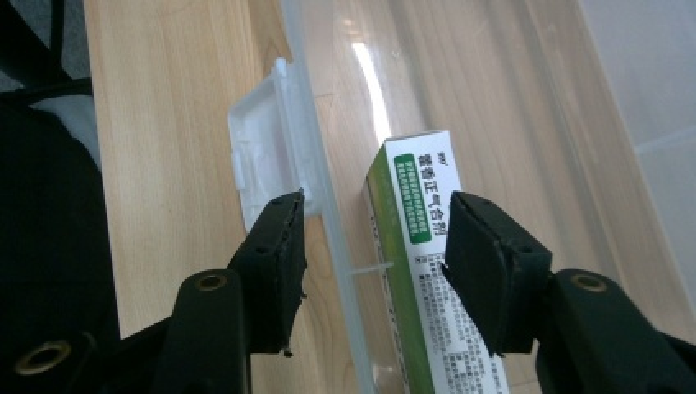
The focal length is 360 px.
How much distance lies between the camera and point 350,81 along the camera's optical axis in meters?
0.253

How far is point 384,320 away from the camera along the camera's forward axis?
0.731ft

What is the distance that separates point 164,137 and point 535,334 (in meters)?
0.243

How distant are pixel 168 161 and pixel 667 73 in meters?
0.365

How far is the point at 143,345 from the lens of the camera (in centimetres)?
6.3

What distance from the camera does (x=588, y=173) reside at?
248 mm

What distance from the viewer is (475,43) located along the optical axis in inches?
10.34

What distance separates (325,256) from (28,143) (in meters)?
0.254

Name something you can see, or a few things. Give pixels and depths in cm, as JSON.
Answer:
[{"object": "white latch", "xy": [263, 161], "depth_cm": 17.8}, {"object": "carton", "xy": [422, 271], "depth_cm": 14.0}]

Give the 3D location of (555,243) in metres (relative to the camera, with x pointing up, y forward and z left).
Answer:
(-0.031, 0.237, -0.139)

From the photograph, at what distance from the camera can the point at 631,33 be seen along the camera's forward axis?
26.9cm

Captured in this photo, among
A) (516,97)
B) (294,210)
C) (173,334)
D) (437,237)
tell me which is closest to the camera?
(173,334)

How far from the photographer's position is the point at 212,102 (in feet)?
0.809

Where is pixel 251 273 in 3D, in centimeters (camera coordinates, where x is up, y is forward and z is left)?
(-1.5, 7.1, 1.9)

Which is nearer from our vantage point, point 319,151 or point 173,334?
point 173,334

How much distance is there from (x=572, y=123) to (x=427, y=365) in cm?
21.0

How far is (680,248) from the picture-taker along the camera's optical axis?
0.240m

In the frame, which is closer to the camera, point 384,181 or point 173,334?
point 173,334
